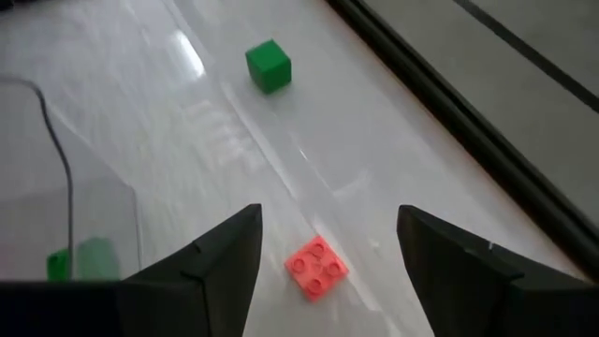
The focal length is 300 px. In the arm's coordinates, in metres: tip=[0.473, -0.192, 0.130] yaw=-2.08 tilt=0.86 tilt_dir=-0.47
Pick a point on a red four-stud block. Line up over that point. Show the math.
Red four-stud block: at (316, 267)
Going straight down, the gripper lands at: (323, 273)
Error right in the image ≈ -0.005 m
Error up in the image ≈ 0.004 m
Image right, in the arm's axes = (cos(yaw), sin(yaw)) = (cos(-2.08), sin(-2.08)) = (-0.487, -0.873)
Image up, in the arm's axes = (-sin(yaw), cos(yaw)) = (0.873, -0.487)
Move = error right × image right + error up × image up = -0.005 × (-0.487, -0.873) + 0.004 × (0.873, -0.487) = (0.006, 0.002) m
Goal = tip + move = (0.473, -0.192) + (0.006, 0.002) = (0.479, -0.190) m
Length of the move = √(0.006² + 0.002²) = 0.006 m
Lined up before moving (within 0.02 m)? 0.006 < 0.02, so yes
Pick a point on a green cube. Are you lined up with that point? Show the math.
Green cube: at (269, 65)
Going straight down, the gripper lands at: (323, 273)
Error right in the image ≈ -0.043 m
Error up in the image ≈ 0.173 m
Image right, in the arm's axes = (cos(yaw), sin(yaw)) = (cos(-2.08), sin(-2.08)) = (-0.487, -0.873)
Image up, in the arm's axes = (-sin(yaw), cos(yaw)) = (0.873, -0.487)
Move = error right × image right + error up × image up = -0.043 × (-0.487, -0.873) + 0.173 × (0.873, -0.487) = (0.172, -0.047) m
Goal = tip + move = (0.473, -0.192) + (0.172, -0.047) = (0.645, -0.239) m
Length of the move = √(0.172² + (-0.047)²) = 0.178 m
Lined up (within 0.02 m)? 0.178 ≥ 0.02, so no
